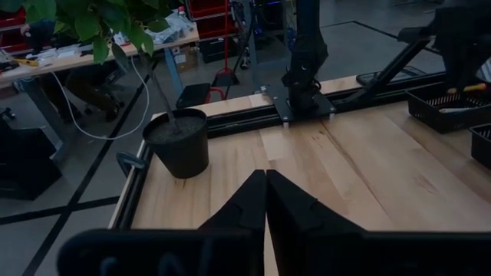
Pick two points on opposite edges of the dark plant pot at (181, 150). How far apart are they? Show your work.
Real span ≈ 10.2 cm
Opposite edges: (148, 145), (207, 142)
Span in pixels = √((207 − 148)² + (145 − 142)²) = 59 px
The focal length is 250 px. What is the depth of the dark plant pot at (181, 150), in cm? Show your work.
Depth = focal length × real span ÷ span in pixels = 250 × 10.2 ÷ 59 = 43.2 cm
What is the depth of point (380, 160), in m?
0.439
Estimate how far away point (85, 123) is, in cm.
273.1
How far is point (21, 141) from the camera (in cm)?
166.9
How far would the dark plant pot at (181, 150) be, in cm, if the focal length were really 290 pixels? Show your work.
Depth = focal length × real span ÷ span in pixels = 290 × 10.2 ÷ 59 = 50.1 cm
